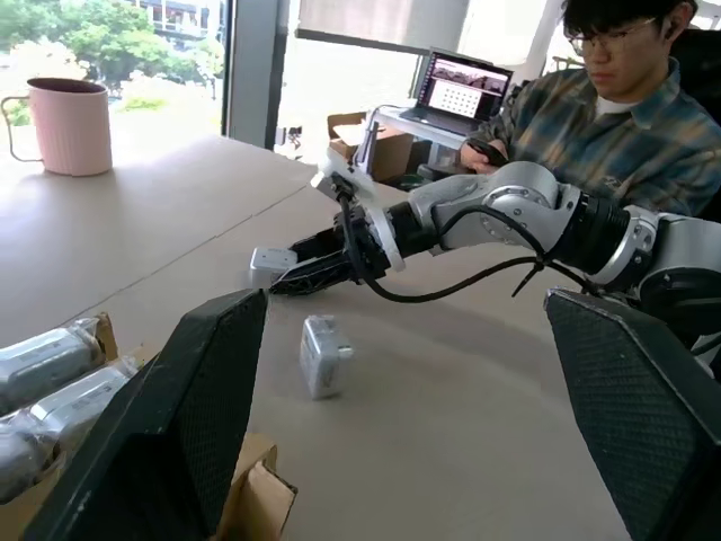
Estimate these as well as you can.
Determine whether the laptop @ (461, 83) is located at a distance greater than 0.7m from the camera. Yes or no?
yes
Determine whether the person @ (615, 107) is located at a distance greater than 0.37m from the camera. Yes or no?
yes
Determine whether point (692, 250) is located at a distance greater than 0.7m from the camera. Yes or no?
no
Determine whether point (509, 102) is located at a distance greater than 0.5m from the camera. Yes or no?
yes
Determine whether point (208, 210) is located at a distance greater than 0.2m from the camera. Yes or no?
yes
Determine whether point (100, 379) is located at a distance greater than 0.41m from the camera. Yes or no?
no
